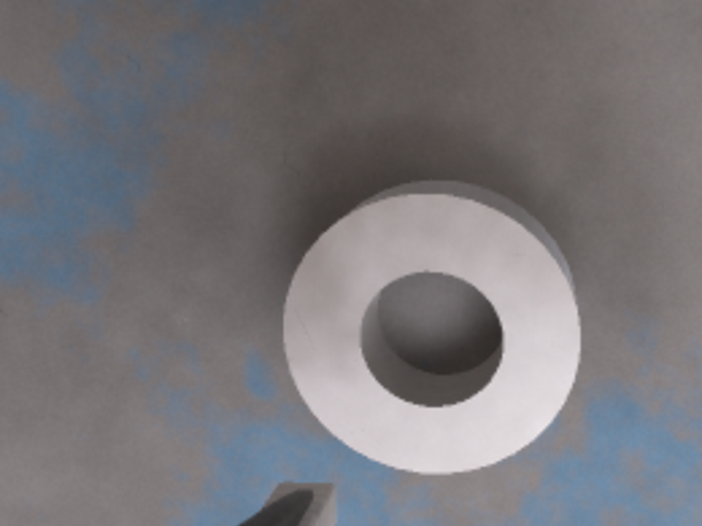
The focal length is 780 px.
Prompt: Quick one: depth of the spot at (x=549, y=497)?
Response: About 0.198 meters.

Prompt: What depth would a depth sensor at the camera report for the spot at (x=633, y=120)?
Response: About 0.169 meters.

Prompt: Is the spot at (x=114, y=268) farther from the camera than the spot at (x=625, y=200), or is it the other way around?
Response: The spot at (x=114, y=268).

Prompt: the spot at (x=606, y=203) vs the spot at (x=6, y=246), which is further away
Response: The spot at (x=6, y=246).

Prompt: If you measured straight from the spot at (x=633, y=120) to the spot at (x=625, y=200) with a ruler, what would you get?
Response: About 0.019 meters.

